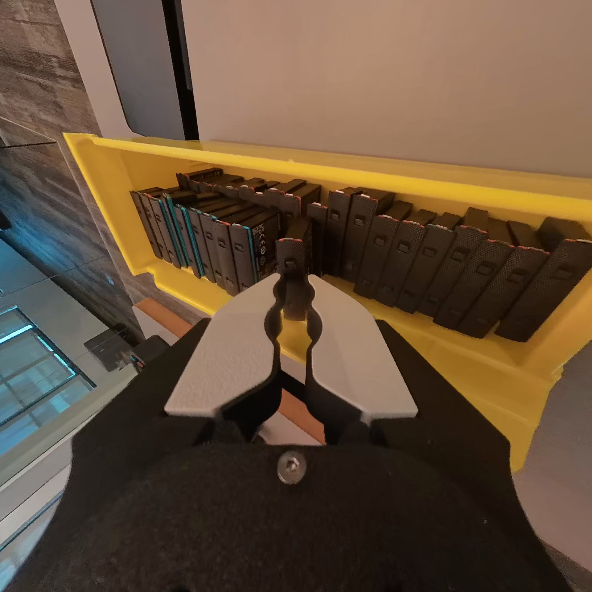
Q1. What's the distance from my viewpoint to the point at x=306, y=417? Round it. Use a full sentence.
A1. The point at x=306, y=417 is at a depth of 0.3 metres.

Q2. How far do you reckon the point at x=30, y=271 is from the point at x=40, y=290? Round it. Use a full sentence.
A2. The straight-line distance between the point at x=30, y=271 and the point at x=40, y=290 is 0.4 metres.

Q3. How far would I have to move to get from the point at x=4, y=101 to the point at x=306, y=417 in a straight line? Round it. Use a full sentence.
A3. The segment joining the point at x=4, y=101 and the point at x=306, y=417 has a length of 3.4 metres.

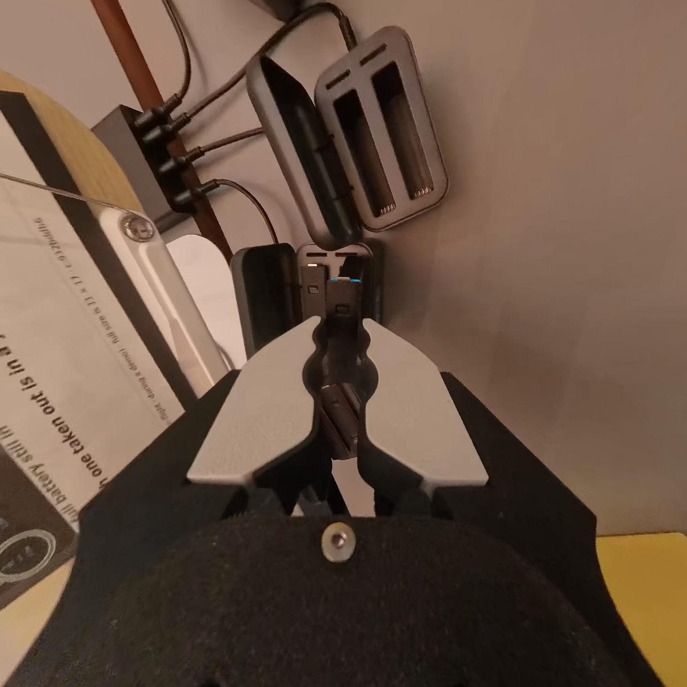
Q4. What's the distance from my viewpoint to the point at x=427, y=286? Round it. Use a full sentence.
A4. The point at x=427, y=286 is at a depth of 0.2 metres.

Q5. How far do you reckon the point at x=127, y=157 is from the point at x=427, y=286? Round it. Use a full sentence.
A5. The straight-line distance between the point at x=127, y=157 and the point at x=427, y=286 is 0.2 metres.

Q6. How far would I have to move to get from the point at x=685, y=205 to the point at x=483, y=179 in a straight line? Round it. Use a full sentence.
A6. The segment joining the point at x=685, y=205 and the point at x=483, y=179 has a length of 0.1 metres.

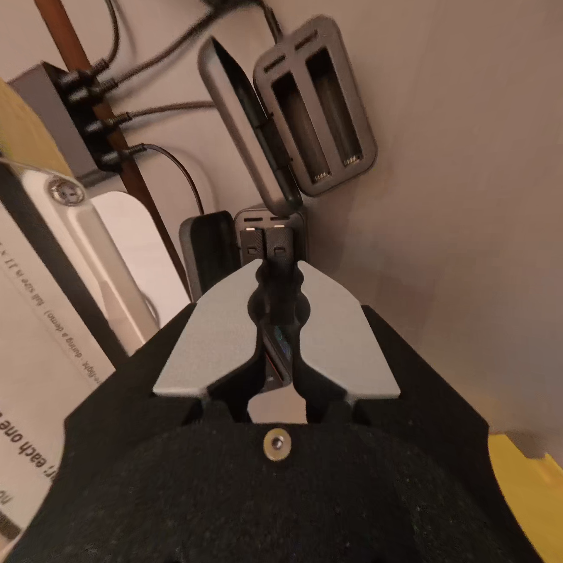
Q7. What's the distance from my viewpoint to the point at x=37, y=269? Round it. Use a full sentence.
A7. The point at x=37, y=269 is at a depth of 0.1 metres.

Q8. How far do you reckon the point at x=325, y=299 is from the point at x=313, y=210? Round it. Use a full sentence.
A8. The straight-line distance between the point at x=325, y=299 and the point at x=313, y=210 is 0.1 metres.

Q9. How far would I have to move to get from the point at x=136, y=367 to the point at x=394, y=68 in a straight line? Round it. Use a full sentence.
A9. The segment joining the point at x=136, y=367 and the point at x=394, y=68 has a length of 0.2 metres.

